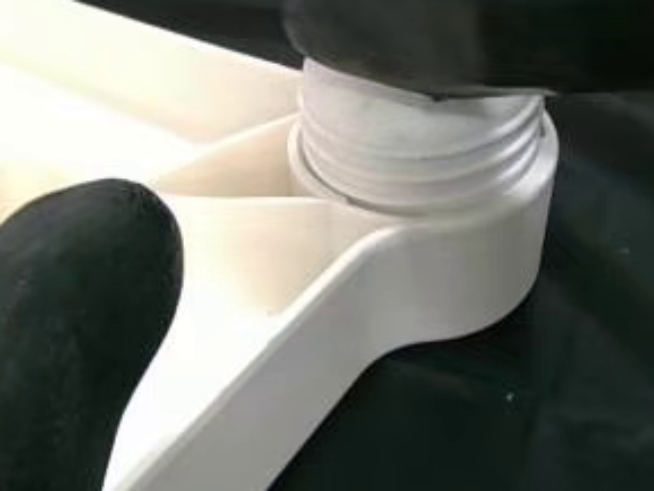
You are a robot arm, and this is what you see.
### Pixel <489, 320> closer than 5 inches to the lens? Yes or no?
no

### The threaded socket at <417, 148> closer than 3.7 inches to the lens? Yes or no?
no

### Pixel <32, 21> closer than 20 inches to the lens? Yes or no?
yes

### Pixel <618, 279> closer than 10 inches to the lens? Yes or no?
yes

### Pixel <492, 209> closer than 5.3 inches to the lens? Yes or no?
no

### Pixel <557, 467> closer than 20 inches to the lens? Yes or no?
yes

